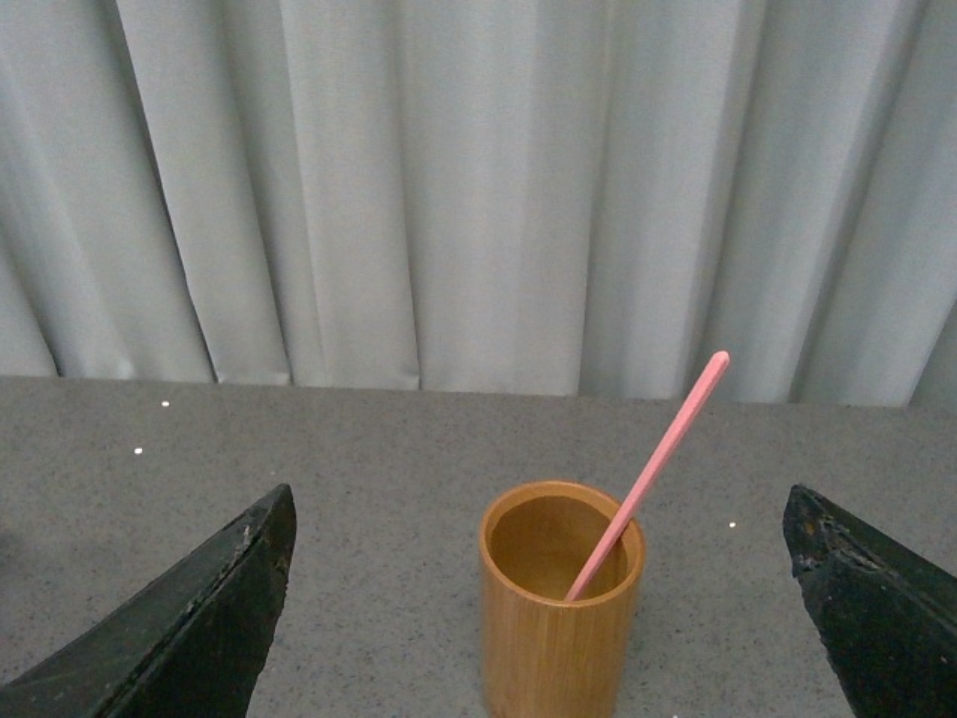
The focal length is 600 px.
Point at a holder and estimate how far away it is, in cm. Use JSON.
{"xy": [561, 630], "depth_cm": 27.3}
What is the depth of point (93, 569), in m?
0.43
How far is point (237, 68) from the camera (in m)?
0.50
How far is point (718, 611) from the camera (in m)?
0.40
